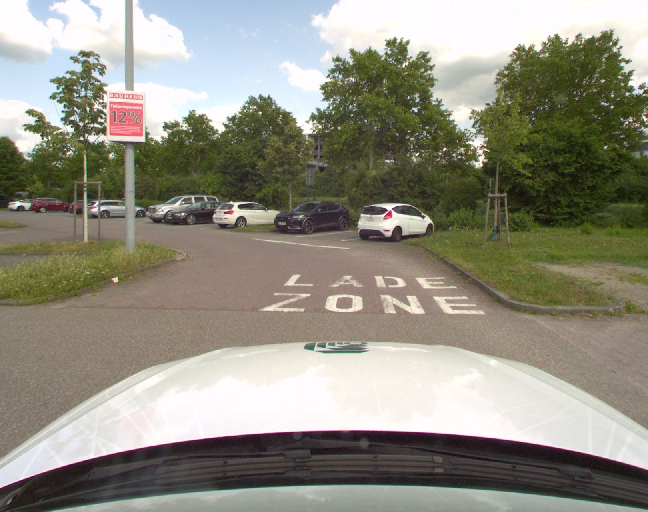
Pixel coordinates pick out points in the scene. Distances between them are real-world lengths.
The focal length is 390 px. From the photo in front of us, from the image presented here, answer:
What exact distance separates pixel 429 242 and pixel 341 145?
847 inches

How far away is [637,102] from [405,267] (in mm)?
23764

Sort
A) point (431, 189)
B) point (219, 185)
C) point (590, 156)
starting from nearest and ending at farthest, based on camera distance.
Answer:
point (590, 156), point (431, 189), point (219, 185)

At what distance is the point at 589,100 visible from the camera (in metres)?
22.5

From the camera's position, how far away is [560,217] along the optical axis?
716 inches

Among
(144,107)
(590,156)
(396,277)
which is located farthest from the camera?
(590,156)

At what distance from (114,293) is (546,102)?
26.3 meters

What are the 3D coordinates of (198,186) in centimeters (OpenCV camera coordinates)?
(-1317, -727, 4027)

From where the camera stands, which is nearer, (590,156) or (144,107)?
(144,107)

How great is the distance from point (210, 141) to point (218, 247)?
4392cm

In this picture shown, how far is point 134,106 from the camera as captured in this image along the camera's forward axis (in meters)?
8.95

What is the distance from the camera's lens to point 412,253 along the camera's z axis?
442 inches

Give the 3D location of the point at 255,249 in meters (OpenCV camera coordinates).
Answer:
(-2.15, -0.26, 12.36)

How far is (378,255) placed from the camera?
1101cm

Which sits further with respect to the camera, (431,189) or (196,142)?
(196,142)

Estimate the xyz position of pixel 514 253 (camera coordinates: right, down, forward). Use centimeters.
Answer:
(460, -8, 939)

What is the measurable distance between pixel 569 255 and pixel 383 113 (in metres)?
22.8

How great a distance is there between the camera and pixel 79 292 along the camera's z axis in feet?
21.1

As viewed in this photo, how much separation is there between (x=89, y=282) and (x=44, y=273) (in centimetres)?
139

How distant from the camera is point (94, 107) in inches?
437

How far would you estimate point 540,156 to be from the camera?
17634 millimetres

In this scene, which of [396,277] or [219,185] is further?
[219,185]

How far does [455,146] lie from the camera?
45.6 meters
